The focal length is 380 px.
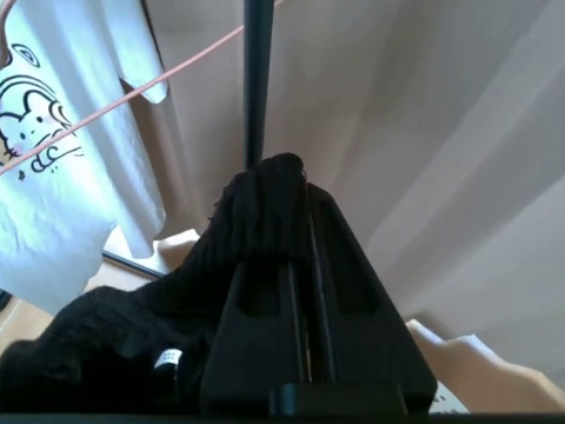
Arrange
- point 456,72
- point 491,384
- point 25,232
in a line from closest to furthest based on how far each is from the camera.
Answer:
point 456,72 → point 25,232 → point 491,384

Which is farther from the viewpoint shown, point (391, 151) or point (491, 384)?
point (491, 384)

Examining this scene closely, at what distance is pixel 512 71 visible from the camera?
0.452m

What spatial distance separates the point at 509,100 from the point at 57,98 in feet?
1.976

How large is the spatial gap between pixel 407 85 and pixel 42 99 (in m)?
0.510

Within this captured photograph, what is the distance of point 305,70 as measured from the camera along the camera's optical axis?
1.766 ft

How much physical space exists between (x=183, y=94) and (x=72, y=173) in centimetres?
24.8

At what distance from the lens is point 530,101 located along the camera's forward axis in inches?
18.94

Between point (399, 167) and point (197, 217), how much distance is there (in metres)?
0.584

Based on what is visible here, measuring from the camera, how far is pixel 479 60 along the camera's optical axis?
1.485 ft

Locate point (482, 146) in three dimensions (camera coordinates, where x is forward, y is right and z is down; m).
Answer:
(0.565, 0.289, -0.095)

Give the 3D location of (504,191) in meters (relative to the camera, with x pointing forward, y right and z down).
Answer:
(0.628, 0.357, -0.033)

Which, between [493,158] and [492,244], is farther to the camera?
[492,244]

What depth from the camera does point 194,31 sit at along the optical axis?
54.2cm

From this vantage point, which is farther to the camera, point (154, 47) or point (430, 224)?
point (430, 224)

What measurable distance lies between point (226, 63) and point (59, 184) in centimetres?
35.8

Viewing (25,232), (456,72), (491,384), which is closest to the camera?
(456,72)

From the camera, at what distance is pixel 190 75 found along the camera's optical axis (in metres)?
0.607

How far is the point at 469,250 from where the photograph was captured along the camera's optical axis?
0.799m

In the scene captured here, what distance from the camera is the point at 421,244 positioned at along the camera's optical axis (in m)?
0.845

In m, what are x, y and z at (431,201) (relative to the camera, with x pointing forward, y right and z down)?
(0.709, 0.271, -0.018)

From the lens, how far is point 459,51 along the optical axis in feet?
1.485

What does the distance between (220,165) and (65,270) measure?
1.293 feet
